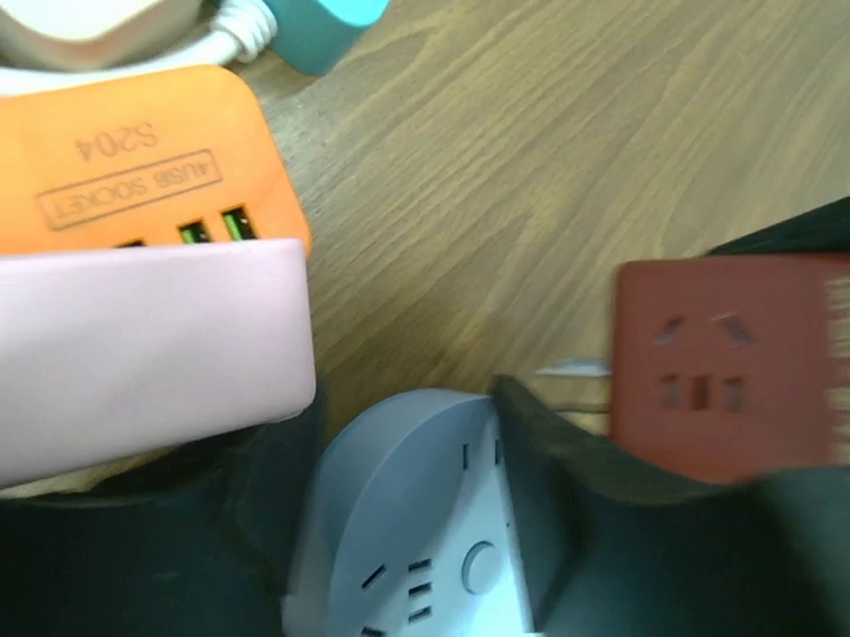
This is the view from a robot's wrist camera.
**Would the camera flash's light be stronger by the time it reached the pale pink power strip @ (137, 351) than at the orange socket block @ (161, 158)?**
yes

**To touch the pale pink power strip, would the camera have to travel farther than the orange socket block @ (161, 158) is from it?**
no

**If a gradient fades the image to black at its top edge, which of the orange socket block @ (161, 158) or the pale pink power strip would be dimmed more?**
the orange socket block

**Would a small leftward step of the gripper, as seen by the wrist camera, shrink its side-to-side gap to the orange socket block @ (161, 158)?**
yes

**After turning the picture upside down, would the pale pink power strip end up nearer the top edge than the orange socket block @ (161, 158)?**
yes

